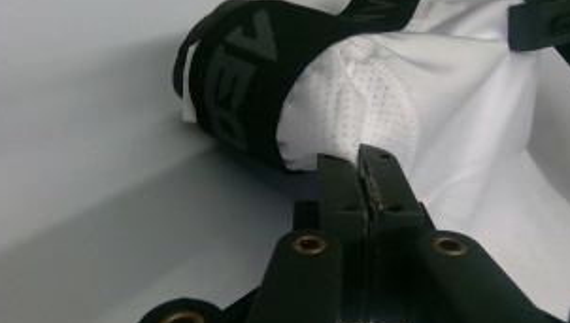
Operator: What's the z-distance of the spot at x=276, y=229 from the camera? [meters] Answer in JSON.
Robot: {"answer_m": 0.156}
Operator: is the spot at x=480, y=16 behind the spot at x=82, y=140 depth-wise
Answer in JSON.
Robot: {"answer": true}
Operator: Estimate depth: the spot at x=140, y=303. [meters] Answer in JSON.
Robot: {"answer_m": 0.126}
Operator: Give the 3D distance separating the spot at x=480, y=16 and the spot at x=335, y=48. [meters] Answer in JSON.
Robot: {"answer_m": 0.121}
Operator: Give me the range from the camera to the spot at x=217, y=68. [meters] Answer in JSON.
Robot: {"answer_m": 0.115}
